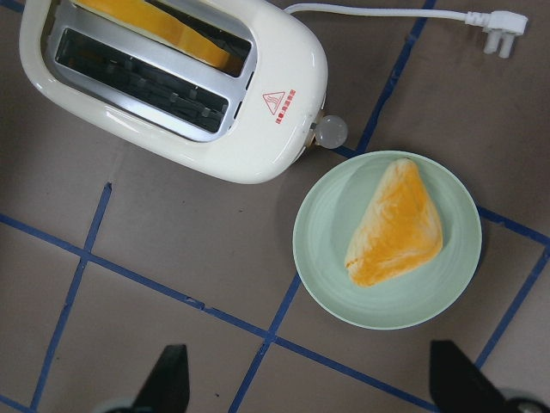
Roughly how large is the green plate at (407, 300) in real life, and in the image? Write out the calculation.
Actual size: about 19.8 cm
Opposite edges: (293, 240), (480, 240)
Size in the image = 480 - 293 = 187 px
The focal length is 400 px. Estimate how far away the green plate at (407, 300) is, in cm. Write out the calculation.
Distance = focal length * actual size / size in the image = 400 * 19.8 / 187 = 42.4 cm
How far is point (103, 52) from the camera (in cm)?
30.0
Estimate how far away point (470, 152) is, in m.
0.42
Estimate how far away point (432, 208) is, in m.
0.41
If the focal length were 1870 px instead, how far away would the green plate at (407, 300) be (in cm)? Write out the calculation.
Distance = focal length * actual size / size in the image = 1870 * 19.8 / 187 = 198.0 cm
